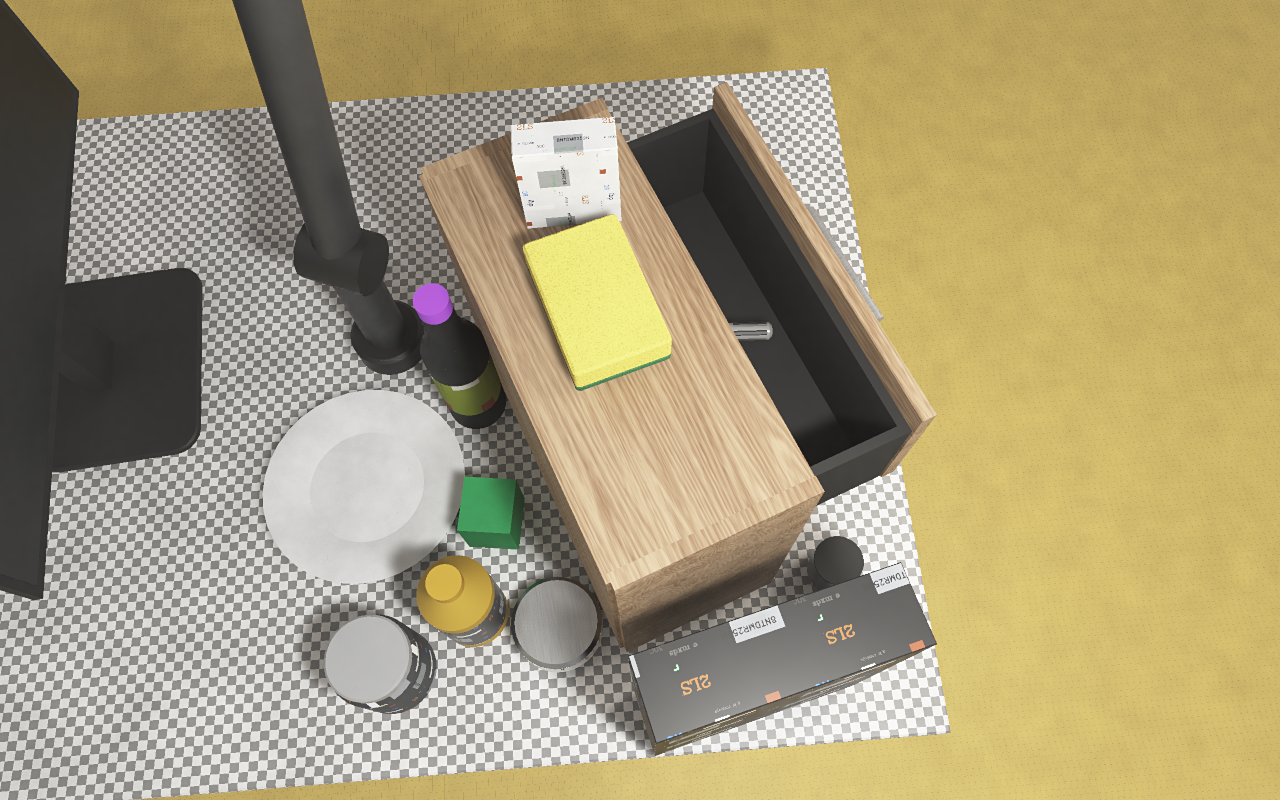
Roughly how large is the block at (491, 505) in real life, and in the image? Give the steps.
True span ≈ 6.8 cm
Opposite edges: (488, 547), (493, 478)
Apparent span = √((493 - 488)² + (547 - 478)²) = 69 px
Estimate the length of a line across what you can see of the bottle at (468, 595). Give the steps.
True span ≈ 6.3 cm
Opposite edges: (436, 628), (489, 575)
Apparent span = √((489 - 436)² + (628 - 575)²) = 75 px
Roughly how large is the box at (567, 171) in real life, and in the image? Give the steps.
True span ≈ 7.0 cm
Opposite edges: (516, 176), (618, 168)
Apparent span = √((618 - 516)² + (176 - 168)²) = 102 px
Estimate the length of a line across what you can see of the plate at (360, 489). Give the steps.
True span ≈ 20.2 cm
Opposite edges: (290, 560), (437, 413)
Apparent span = √((437 - 290)² + (560 - 413)²) = 208 px
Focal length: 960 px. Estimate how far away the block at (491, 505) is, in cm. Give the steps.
Depth = focal length · true span / apparent span = 960 · 6.8 / 69 = 94.6 cm
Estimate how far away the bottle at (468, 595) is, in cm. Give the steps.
Depth = focal length · true span / apparent span = 960 · 6.3 / 75 = 80.6 cm
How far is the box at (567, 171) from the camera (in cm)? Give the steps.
Depth = focal length · true span / apparent span = 960 · 7.0 / 102 = 65.9 cm
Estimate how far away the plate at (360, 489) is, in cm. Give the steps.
Depth = focal length · true span / apparent span = 960 · 20.2 / 208 = 93.2 cm
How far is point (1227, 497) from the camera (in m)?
1.601
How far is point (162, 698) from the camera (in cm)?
90.0
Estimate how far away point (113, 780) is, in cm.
87.4
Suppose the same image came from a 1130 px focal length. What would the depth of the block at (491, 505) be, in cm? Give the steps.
Depth = focal length · true span / apparent span = 1130 · 6.8 / 69 = 111.4 cm
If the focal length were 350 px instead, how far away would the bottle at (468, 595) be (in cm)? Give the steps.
Depth = focal length · true span / apparent span = 350 · 6.3 / 75 = 29.4 cm
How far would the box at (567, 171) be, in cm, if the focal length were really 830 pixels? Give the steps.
Depth = focal length · true span / apparent span = 830 · 7.0 / 102 = 57.0 cm
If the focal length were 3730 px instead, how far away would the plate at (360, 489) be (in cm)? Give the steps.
Depth = focal length · true span / apparent span = 3730 · 20.2 / 208 = 362.2 cm
